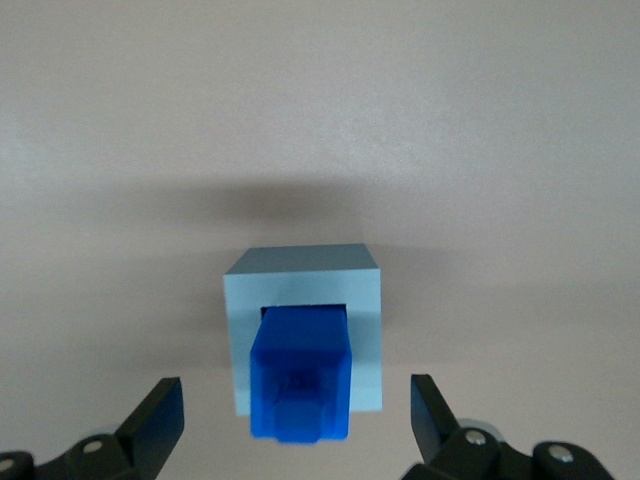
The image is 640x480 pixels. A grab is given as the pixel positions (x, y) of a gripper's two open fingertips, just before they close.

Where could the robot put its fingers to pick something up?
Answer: [[214, 359], [390, 356]]

